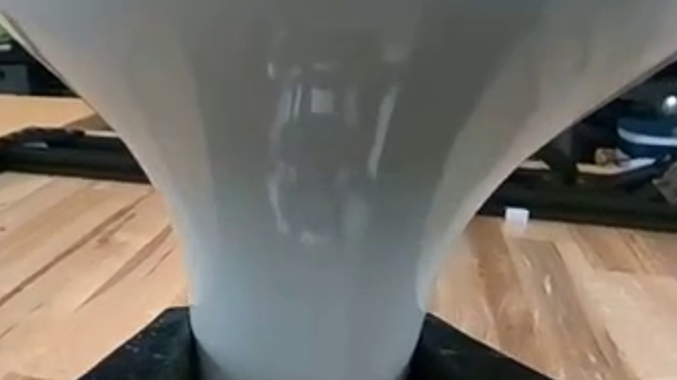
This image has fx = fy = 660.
**Point (11, 354) — depth?
A) 16 inches
B) 11 inches
C) 7 inches**
B

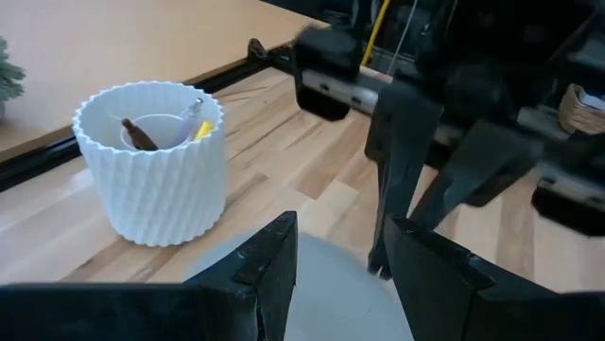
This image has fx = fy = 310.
**Point (91, 189) — depth?
A) 5 inches
B) 8 inches
C) 13 inches**
C

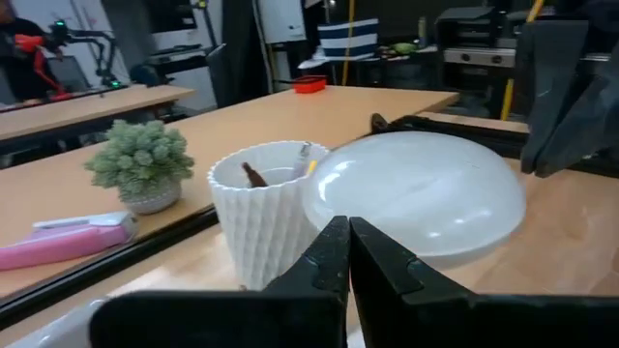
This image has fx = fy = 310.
**Point (571, 180) — depth?
A) 11 inches
B) 17 inches**
B

